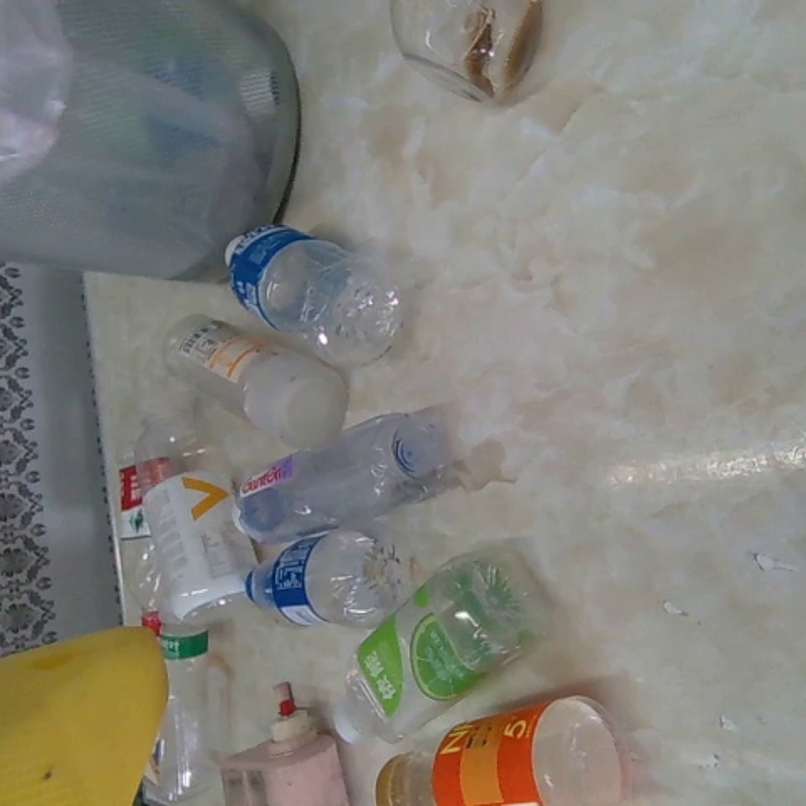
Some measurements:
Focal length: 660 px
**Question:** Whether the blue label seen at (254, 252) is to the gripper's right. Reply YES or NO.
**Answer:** NO

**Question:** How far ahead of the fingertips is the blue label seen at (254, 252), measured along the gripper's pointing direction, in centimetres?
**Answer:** 34 centimetres

